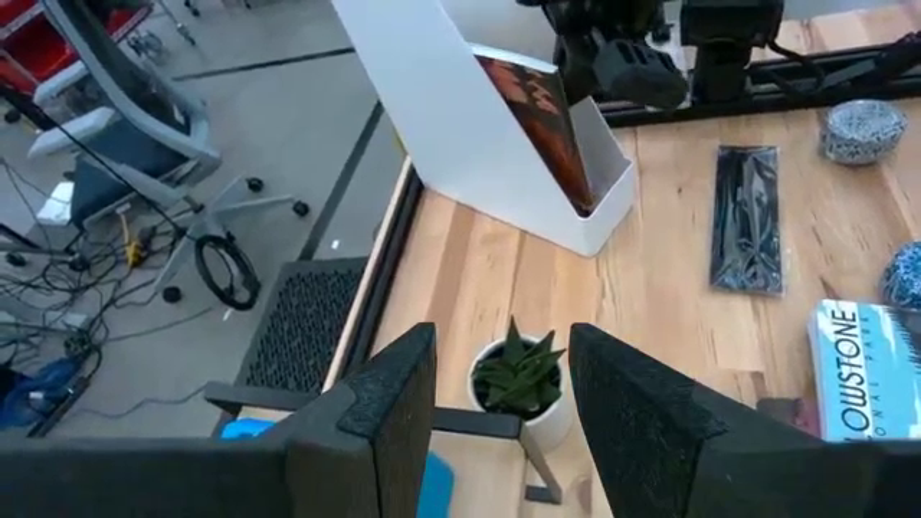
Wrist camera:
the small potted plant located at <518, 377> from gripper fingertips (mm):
242
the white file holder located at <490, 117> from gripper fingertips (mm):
335
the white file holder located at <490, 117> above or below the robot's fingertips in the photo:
above
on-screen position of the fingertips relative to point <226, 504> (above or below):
above
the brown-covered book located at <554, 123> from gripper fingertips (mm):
311
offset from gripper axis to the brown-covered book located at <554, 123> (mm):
right by 63, up by 33
